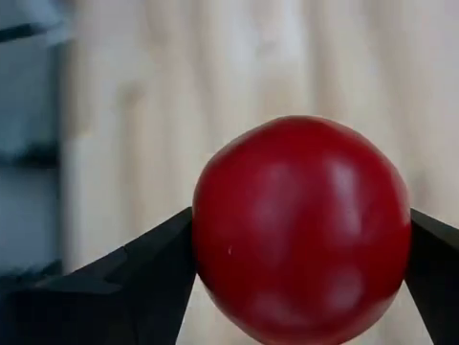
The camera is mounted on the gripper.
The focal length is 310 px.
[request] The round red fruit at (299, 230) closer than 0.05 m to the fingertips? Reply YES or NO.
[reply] YES.
